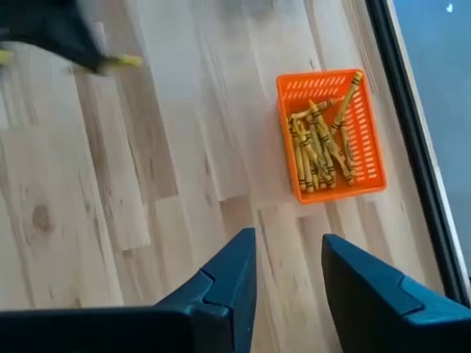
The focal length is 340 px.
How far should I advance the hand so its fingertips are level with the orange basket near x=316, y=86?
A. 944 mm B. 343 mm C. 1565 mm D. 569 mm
B

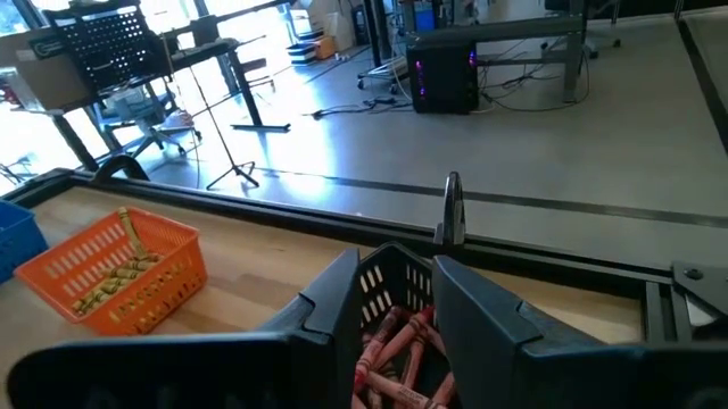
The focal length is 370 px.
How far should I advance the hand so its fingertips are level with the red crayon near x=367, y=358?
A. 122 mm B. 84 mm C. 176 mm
B

